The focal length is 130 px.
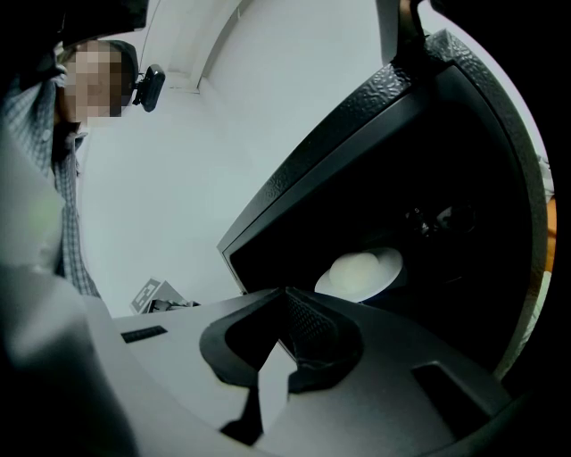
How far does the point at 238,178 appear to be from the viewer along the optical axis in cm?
71.0

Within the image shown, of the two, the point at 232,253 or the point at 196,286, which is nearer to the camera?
the point at 232,253

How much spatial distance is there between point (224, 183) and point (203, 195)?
0.130 m

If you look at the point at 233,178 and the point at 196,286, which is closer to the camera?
the point at 196,286

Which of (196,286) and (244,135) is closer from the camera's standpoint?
(196,286)

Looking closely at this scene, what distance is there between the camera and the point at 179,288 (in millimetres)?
370

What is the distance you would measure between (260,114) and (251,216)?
72.9cm

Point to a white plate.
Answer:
(388, 268)

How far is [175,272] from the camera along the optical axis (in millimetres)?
382

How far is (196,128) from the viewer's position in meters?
0.672

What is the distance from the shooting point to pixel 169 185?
1.559ft

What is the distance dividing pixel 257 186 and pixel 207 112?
786 millimetres

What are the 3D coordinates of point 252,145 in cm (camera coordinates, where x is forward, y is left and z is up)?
(69.3, 18.9, 45.0)

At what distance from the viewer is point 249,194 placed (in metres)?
0.709

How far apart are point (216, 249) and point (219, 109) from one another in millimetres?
1025

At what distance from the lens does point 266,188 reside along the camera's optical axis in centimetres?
11.8

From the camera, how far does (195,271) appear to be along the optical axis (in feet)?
1.398

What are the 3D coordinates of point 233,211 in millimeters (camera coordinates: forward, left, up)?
(614, 251, 57)
